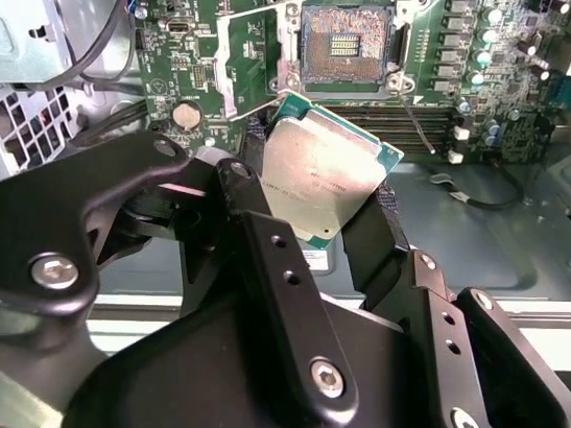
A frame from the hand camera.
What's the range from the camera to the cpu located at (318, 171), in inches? 5.7
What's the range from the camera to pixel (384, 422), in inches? 2.8
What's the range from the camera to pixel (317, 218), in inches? 6.1
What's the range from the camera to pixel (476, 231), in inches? 10.6
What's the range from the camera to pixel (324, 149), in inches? 5.5
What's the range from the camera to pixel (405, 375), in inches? 3.3
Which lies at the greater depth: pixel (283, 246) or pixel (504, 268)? pixel (504, 268)
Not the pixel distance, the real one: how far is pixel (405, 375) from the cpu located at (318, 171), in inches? 3.1
